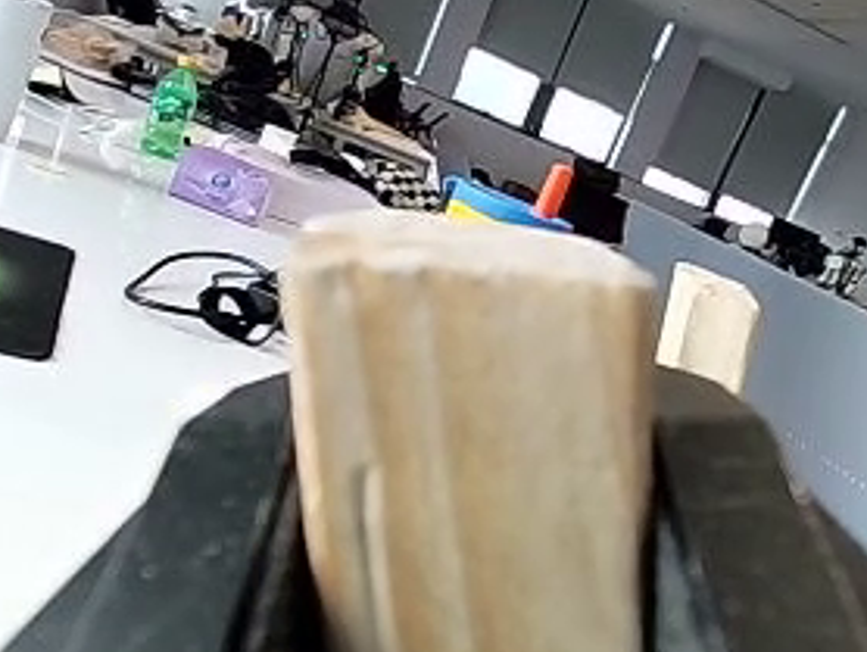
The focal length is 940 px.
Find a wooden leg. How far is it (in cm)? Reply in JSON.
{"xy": [469, 357], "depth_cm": 6.4}
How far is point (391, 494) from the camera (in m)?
0.065
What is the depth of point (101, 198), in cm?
103.9
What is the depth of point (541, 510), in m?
0.066
